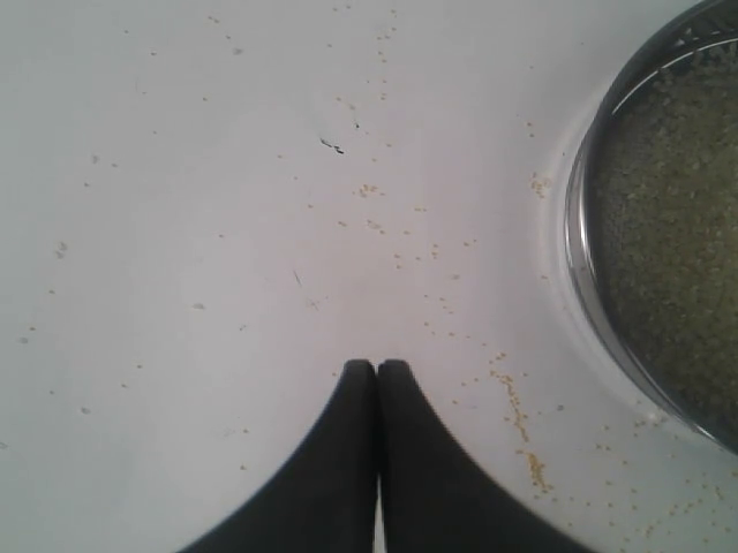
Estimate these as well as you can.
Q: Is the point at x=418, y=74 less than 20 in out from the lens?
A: yes
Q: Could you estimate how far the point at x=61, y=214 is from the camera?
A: about 11.4 in
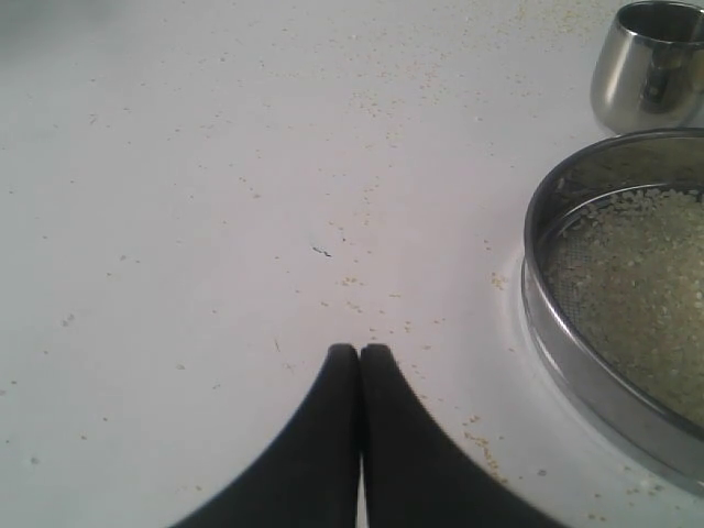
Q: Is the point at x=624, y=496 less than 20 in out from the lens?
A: yes
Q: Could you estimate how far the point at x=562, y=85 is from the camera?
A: about 17.4 in
